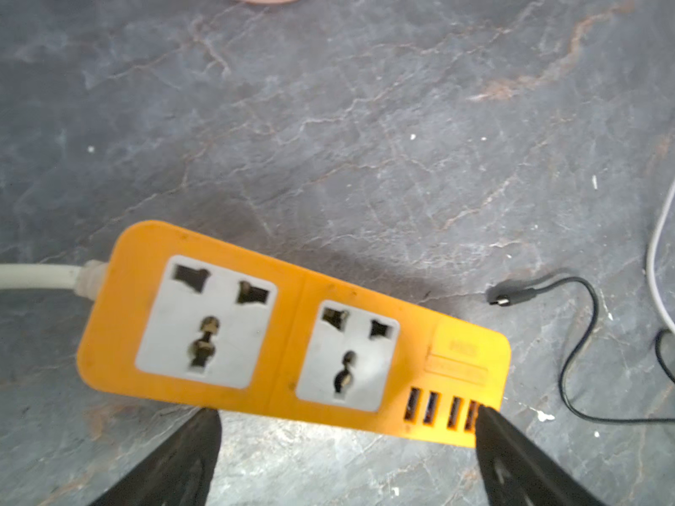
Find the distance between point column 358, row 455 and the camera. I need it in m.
approx. 0.138 m

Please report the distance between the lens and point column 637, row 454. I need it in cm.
approx. 20.3 cm

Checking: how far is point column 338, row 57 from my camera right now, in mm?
approx. 135 mm

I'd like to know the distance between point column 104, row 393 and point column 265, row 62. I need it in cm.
approx. 14.0 cm

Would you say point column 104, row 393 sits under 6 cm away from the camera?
no

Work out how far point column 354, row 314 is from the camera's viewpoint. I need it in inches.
approx. 3.9 in

